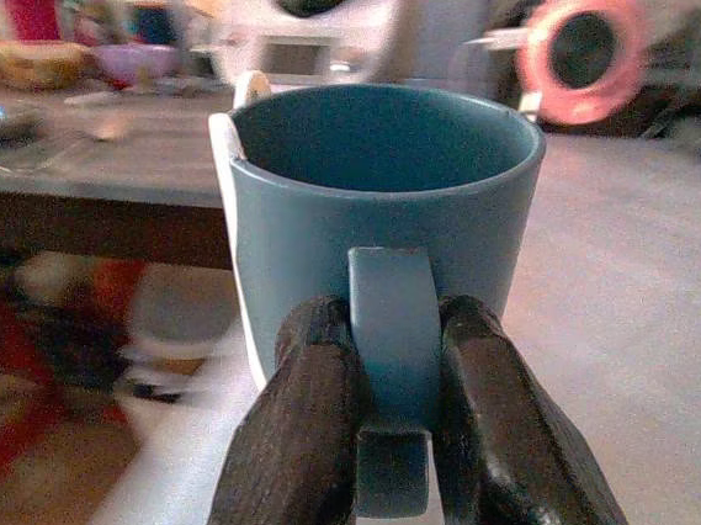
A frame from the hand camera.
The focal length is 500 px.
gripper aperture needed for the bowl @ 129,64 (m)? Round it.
~0.07 m
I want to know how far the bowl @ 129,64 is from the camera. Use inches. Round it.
~33 in
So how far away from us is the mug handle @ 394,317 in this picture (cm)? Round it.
~8 cm
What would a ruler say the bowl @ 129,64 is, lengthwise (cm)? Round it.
~13 cm
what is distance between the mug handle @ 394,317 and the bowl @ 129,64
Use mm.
~941 mm
